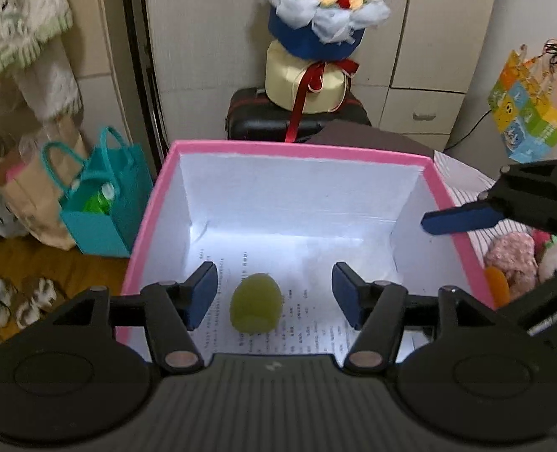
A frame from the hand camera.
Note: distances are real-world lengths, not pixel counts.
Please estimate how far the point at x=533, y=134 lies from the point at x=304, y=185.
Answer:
693 millimetres
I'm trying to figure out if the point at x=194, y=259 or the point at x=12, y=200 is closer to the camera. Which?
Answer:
the point at x=194, y=259
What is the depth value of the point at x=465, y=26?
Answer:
702 millimetres
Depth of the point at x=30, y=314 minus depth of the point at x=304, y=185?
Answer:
525 millimetres
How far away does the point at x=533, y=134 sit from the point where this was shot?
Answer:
549 millimetres
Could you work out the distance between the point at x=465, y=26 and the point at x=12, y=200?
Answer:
1452 millimetres
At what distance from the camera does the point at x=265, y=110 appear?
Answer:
692 millimetres
